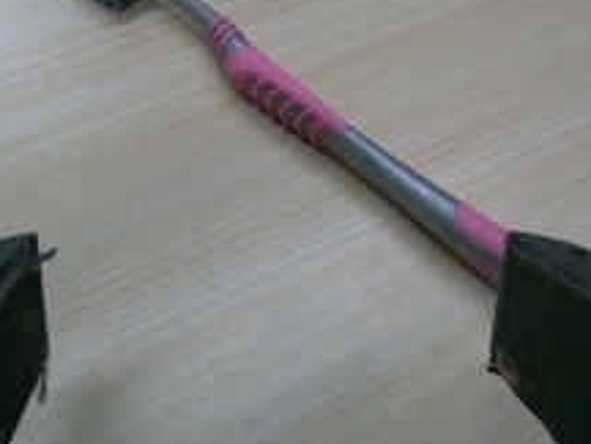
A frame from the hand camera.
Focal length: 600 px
For the point at 406,47 versus the point at 121,121, the deeper object is the point at 406,47.
The z-distance from the camera to the point at 324,143 is 5.9 in.
Of the point at 214,174 and the point at 91,322, the more remote from the camera is the point at 214,174.
The camera sees the point at 556,305 at a depth of 3.3 in.
The camera sees the point at 329,9 at a depth of 7.2 in.
The vector from the point at 324,143 to the point at 91,322 has a length of 2.8 in.
